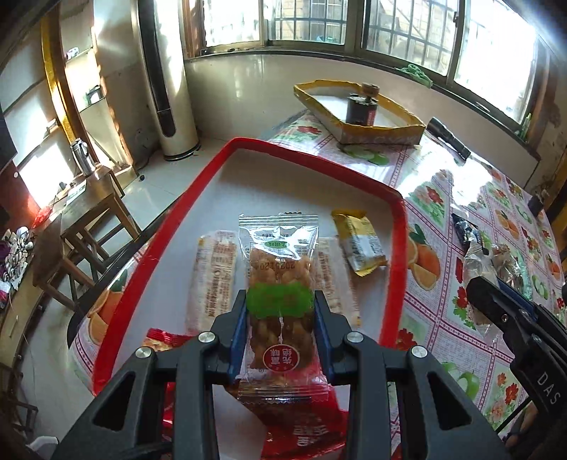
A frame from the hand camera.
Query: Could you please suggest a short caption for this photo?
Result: Gripper holding a snack packet over a tray
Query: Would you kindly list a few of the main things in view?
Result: Gripper, packets, tray, floral tablecloth, wooden chair, windows
Query: Estimate, in the real 3D scene, the distance from the yellow packet at column 358, row 242 to the spot at pixel column 374, row 285. Answer in cm. Number only.
Result: 4.1
Query: Taking depth into account, what's the distance between the green label at column 280, row 301 and the red tray at column 393, row 197 in cm? Number only.
Result: 17.9
Query: Quick one: the spot at pixel column 346, row 102 nearer the lens than the yellow packet at column 358, row 242? Write 1 for yes and 0 for no.
Result: 0
Query: In this picture, how far from the camera is the green label at column 280, row 301 in cm? Number only.
Result: 10.4
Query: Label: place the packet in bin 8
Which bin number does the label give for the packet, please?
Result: Bin 8
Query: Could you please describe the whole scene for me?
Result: A black gripper holds a clear packet of round brown items above a white tray with a red rim, where several other packets lie. The tray rests on a table with a colourful fruit and flower patterned cloth, and another dark robotic arm is at the right. Behind the table are windows, and a wooden chair stands on the tiled floor to the left.
